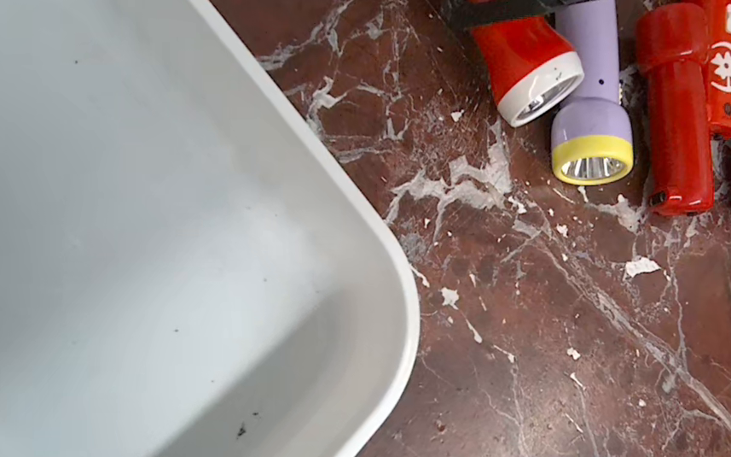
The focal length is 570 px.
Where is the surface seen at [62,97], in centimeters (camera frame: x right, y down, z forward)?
(-11.9, -5.0, 27.0)

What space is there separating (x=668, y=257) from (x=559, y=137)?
114mm

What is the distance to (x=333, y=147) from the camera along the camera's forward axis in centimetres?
29.8

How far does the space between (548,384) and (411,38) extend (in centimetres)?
19.4

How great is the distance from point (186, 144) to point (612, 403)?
0.26 metres

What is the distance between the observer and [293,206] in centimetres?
27.1

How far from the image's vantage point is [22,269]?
9.99 inches

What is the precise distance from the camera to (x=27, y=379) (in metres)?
0.25

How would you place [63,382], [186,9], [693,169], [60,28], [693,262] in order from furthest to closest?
[693,262] → [693,169] → [60,28] → [63,382] → [186,9]

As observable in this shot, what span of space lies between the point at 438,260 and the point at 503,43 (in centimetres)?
11.0

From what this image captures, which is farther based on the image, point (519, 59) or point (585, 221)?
point (585, 221)

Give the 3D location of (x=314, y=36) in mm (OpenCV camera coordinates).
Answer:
(-22, -91, 306)

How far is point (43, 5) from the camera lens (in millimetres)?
275

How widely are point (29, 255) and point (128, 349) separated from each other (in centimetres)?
4.9

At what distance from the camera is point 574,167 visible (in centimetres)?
31.5

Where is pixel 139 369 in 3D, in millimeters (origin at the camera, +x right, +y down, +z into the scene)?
(-87, 54, 256)

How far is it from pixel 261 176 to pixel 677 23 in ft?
0.86

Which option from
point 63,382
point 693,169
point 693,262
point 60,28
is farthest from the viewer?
point 693,262

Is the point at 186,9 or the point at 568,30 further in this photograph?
the point at 568,30

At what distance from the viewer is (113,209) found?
0.872 feet

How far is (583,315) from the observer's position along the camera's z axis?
0.32 m

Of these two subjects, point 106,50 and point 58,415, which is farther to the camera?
point 106,50

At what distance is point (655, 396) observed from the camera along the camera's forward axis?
31.8cm
